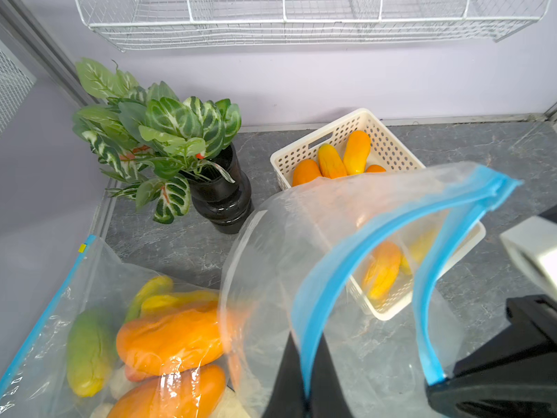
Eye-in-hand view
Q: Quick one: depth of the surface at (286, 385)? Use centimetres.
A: 6.6 centimetres
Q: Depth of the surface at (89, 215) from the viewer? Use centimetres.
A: 54.9 centimetres
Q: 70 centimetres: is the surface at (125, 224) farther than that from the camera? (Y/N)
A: N
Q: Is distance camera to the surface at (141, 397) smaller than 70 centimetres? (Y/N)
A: Y
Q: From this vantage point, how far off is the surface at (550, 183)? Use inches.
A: 19.8 inches
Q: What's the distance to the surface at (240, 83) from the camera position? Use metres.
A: 0.534 metres
